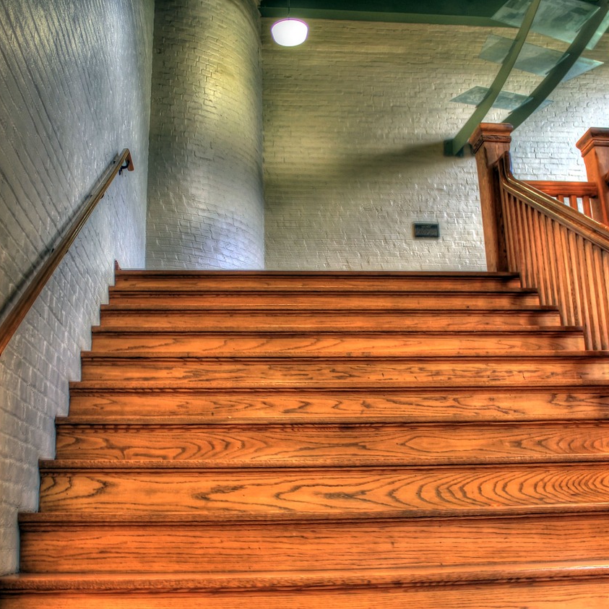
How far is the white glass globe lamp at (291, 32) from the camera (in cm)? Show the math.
Opposite edges: (270, 30), (308, 30)
Actual size ≈ 29.4 cm
Apparent size = 308 - 270 = 38 px
Focal length ≈ 740 px
Distance from the camera = focal length · actual size / apparent size = 740 · 29.4 / 38 = 572.5 cm
